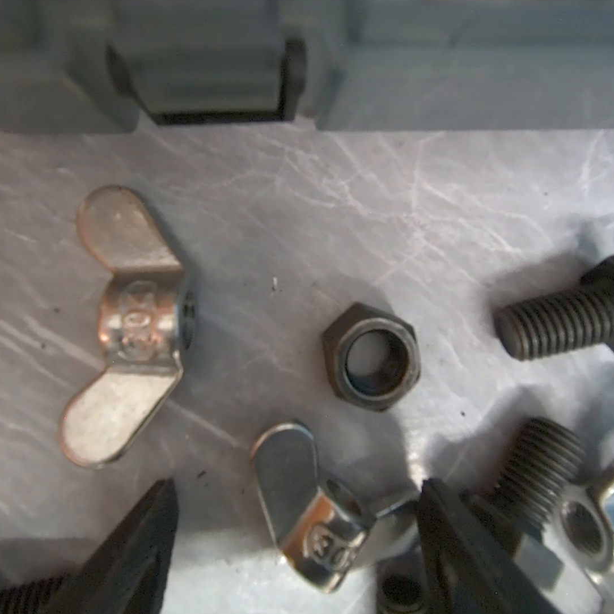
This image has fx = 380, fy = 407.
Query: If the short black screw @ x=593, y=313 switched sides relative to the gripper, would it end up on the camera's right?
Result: no
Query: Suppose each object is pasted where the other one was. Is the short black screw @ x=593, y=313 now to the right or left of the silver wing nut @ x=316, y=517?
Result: left
